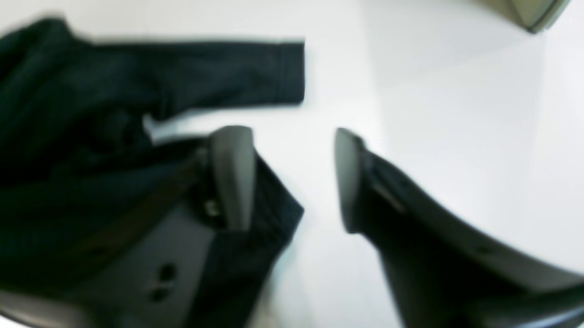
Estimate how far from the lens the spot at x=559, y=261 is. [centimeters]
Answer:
Maybe 16.3cm.
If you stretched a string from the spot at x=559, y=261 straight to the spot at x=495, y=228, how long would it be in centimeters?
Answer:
4.4cm
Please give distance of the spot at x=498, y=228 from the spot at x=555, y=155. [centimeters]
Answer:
roughly 8.6cm
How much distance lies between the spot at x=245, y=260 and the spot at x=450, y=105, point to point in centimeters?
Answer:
Straight line: 20.2cm.
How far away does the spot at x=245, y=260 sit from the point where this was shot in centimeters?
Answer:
15.6cm.
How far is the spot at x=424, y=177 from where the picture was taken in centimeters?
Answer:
I'd estimate 18.4cm.
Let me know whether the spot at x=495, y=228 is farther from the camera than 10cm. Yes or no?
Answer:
yes
